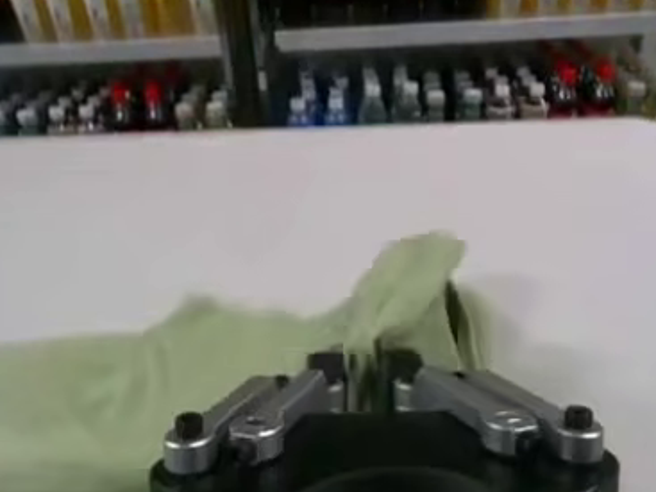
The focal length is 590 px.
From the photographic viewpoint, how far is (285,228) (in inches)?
16.07

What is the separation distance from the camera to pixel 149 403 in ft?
0.904

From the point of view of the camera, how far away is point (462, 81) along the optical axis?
51.57 inches

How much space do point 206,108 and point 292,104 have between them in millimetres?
206

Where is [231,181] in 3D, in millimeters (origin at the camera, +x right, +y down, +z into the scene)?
(-77, -52, 474)

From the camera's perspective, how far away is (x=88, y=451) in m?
0.244

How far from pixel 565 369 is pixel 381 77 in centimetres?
117.7

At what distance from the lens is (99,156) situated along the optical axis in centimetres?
53.0

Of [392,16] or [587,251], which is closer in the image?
[587,251]

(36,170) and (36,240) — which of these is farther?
(36,170)

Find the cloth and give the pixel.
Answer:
(397,292)

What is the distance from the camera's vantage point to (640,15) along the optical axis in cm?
111.5

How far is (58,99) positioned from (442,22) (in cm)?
91.5

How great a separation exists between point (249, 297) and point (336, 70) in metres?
1.168

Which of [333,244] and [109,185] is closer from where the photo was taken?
[333,244]

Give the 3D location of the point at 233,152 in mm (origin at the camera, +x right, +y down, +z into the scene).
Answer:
(-83, -82, 517)

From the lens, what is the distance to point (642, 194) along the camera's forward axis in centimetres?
41.6

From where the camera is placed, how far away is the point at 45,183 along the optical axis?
1.609 feet
